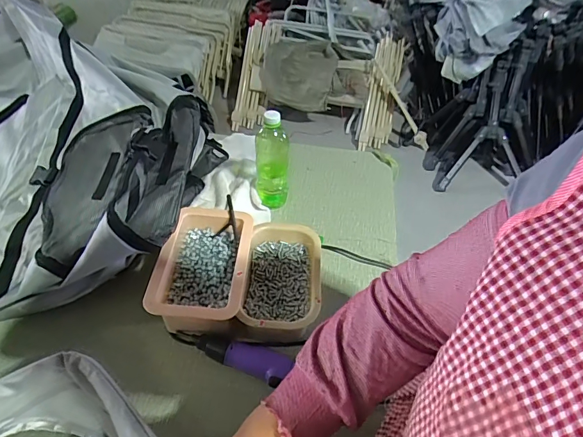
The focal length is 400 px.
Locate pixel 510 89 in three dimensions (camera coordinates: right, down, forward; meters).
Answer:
(1.237, -0.730, 2.247)

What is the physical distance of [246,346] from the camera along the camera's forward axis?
1.914 ft

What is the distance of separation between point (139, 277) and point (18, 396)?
0.360m

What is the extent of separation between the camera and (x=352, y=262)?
0.756m

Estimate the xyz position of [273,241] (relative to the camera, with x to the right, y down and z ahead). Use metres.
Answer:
(-0.032, 0.041, 0.713)

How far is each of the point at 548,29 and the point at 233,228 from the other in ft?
8.212

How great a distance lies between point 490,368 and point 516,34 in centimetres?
248.3

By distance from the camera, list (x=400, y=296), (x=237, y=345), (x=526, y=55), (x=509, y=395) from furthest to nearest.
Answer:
(x=526, y=55), (x=237, y=345), (x=400, y=296), (x=509, y=395)

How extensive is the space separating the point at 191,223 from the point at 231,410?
1.017ft

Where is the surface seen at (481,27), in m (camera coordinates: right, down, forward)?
(0.997, -1.000, 2.086)

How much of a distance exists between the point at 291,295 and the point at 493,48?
210.8 centimetres

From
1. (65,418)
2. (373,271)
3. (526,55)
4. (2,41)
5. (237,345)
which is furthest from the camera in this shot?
(526,55)

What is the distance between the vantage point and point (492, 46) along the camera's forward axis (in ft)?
6.956

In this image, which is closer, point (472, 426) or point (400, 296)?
point (472, 426)

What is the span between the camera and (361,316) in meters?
0.356

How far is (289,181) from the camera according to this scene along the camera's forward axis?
0.899 meters

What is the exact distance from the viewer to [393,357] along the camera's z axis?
0.344m

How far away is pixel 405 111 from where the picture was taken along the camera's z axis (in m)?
2.747

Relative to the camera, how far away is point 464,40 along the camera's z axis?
2220mm

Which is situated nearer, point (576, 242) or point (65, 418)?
point (576, 242)

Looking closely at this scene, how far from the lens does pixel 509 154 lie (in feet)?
7.814

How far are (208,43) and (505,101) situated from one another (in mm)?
1846

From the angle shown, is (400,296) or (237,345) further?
(237,345)
